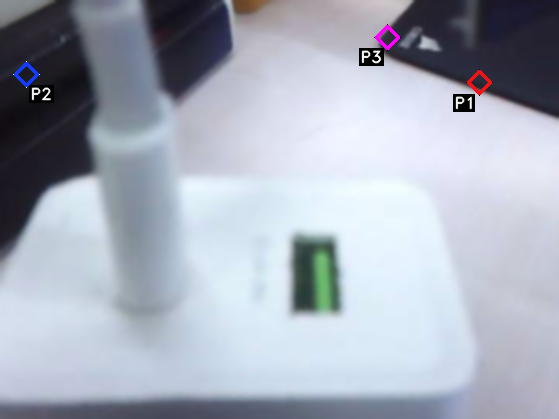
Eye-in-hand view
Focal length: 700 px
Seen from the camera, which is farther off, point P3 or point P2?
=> Point P3 is deeper.
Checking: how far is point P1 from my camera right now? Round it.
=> About 0.35 m.
